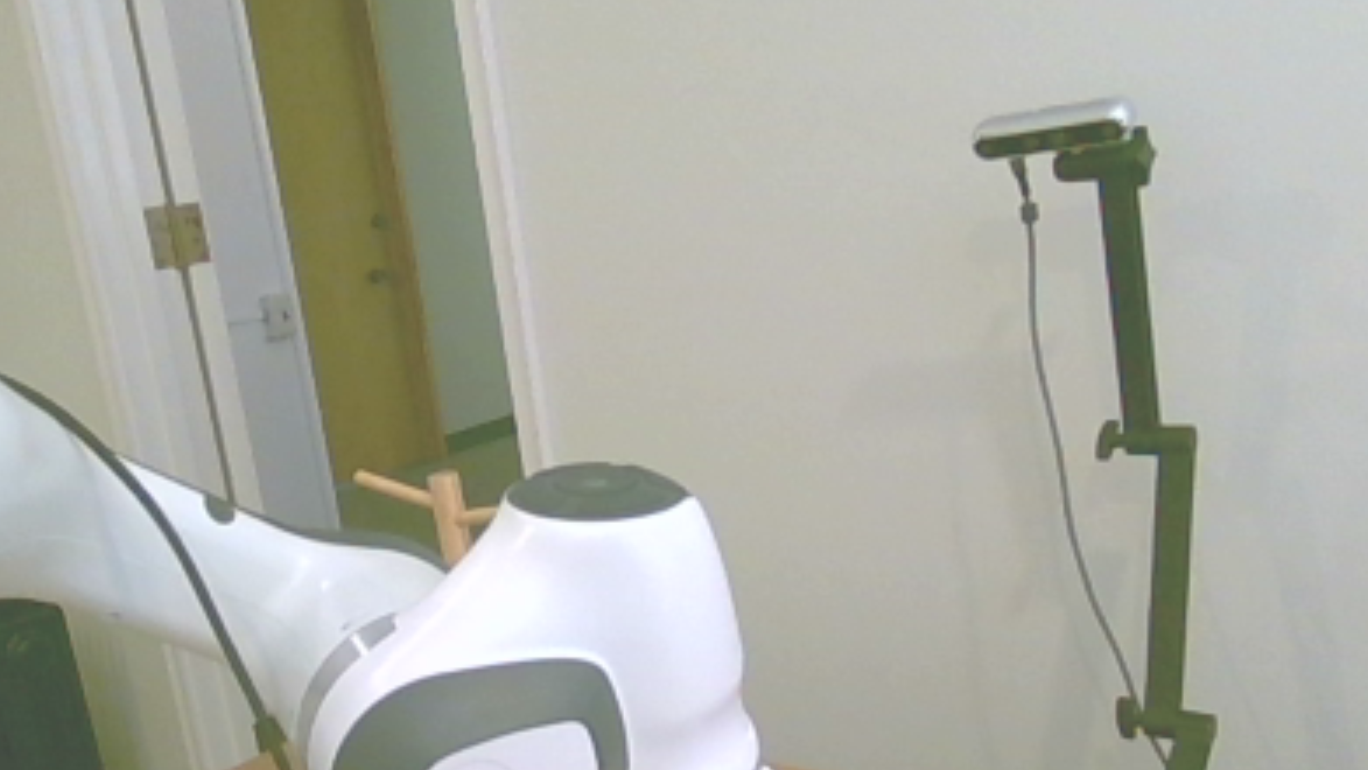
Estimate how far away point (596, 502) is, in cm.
49.9
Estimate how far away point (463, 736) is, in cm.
46.9
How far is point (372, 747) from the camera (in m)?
0.47
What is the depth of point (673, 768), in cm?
53.0
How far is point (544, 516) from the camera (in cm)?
49.7
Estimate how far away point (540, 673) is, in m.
0.49
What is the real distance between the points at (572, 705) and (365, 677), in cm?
7.3
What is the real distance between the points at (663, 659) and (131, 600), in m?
0.21
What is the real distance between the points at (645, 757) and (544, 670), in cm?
6.3
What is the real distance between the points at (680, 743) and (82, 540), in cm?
23.5
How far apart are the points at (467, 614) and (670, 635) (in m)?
0.07
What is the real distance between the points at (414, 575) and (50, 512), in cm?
14.2
